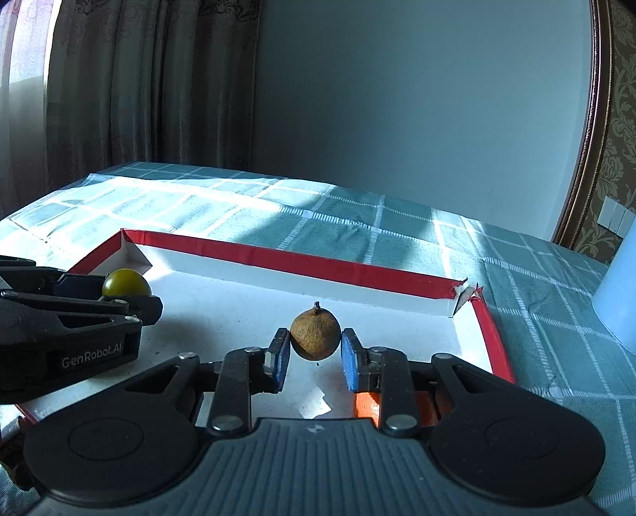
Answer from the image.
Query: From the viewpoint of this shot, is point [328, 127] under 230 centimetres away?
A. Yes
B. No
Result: A
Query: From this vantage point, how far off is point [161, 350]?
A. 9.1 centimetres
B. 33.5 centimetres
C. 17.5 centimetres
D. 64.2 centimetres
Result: C
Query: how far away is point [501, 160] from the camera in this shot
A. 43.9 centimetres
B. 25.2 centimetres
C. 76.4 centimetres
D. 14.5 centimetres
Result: C
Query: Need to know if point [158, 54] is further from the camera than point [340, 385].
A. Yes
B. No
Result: A
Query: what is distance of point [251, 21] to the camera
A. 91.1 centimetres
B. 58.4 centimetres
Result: A
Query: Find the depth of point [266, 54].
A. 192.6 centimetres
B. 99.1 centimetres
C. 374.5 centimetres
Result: B
